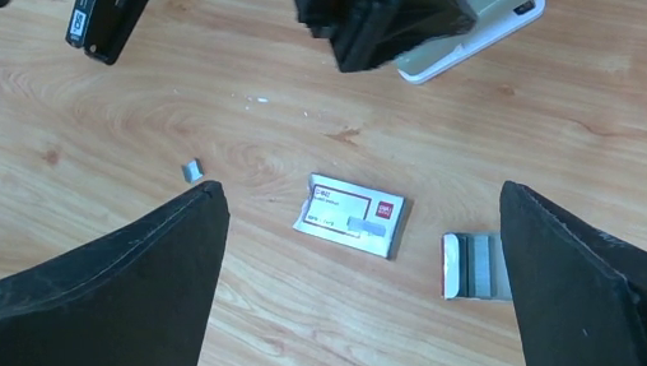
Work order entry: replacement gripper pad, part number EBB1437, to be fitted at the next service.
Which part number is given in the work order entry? EBB1437
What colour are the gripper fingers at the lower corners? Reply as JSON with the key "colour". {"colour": "black"}
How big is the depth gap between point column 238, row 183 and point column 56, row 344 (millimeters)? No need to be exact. 328 mm
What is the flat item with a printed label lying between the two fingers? A small packet or box
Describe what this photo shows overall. A wrist or gripper camera looks down at a surface with a wood-grain pattern, with dark gripper fingers at the lower left and lower right. A flat packet with a printed label lies near the middle, and a small boxy item is partly hidden by the right finger. More dark equipment and part of a pale container show along the top.
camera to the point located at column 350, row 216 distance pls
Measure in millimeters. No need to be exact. 353 mm
